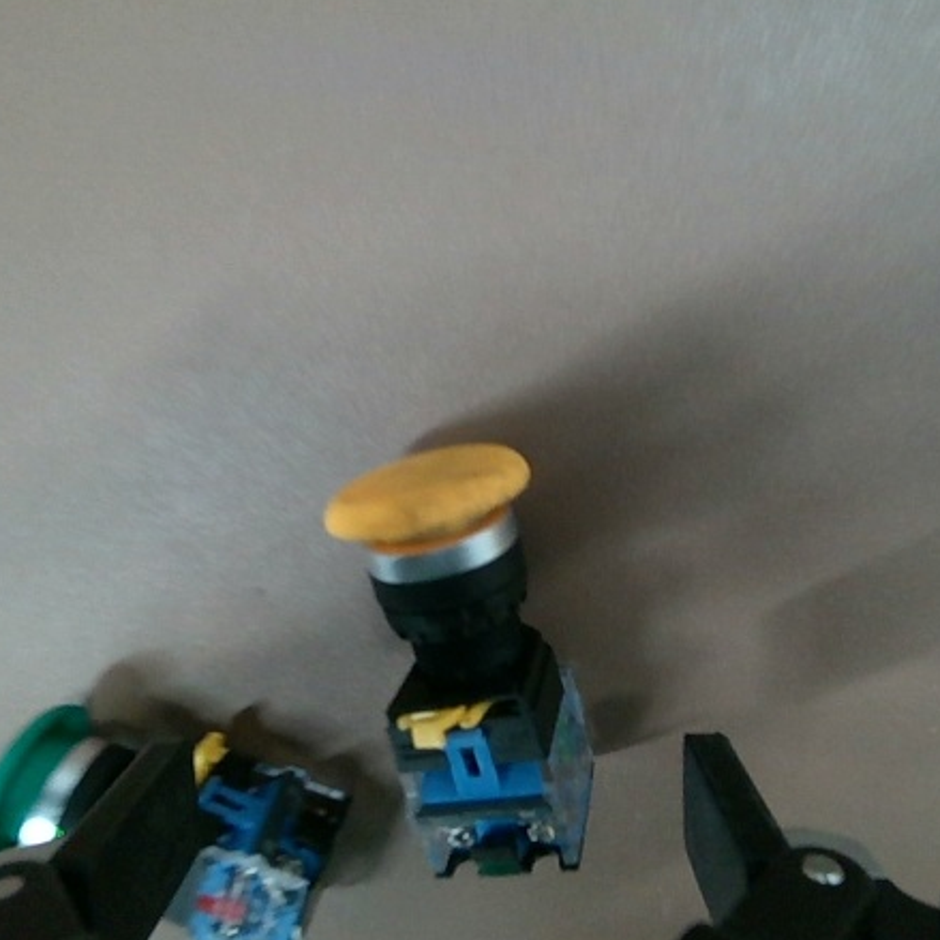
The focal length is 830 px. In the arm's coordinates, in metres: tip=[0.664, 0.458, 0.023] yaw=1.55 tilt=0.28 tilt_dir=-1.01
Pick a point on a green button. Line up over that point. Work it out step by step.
Green button: pixel (24, 780)
Spot straight below the gripper: (440, 750)
Gap right in the picture ≈ -0.090 m
Gap up in the picture ≈ -0.014 m
Picture right, in the arm's axes = (cos(yaw), sin(yaw)) = (cos(1.55), sin(1.55)) = (0.021, 1.000)
Picture up, in the arm's axes = (-sin(yaw), cos(yaw)) = (-1.000, 0.021)
Move = gap right × picture right + gap up × picture up = -0.090 × (0.021, 1.000) + (-0.014) × (-1.000, 0.021) = (0.012, -0.090) m
Goal = tip + move = (0.664, 0.458) + (0.012, -0.090) = (0.676, 0.368) m
Length of the move = √(0.012² + (-0.090)²) = 0.091 m
Already lined up (within 0.02 m)? 0.091 ≥ 0.02, so no
